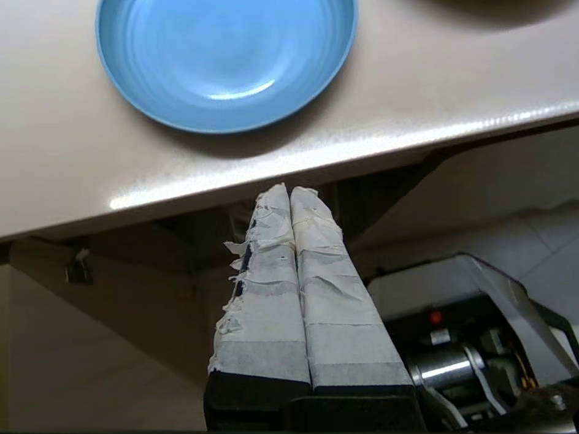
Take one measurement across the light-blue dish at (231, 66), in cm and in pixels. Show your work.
Physical size ≈ 17.0 cm
Endpoints: (104, 66), (341, 66)
Apparent size = 341 - 104 = 237 px
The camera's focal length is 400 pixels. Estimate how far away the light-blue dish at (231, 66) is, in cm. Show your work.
Distance = focal length × physical size / apparent size = 400 × 17.0 / 237 = 28.7 cm
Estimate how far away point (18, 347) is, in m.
0.336
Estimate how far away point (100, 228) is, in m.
0.326
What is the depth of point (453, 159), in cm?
34.5
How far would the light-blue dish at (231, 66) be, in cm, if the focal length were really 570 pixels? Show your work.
Distance = focal length × physical size / apparent size = 570 × 17.0 / 237 = 40.9 cm
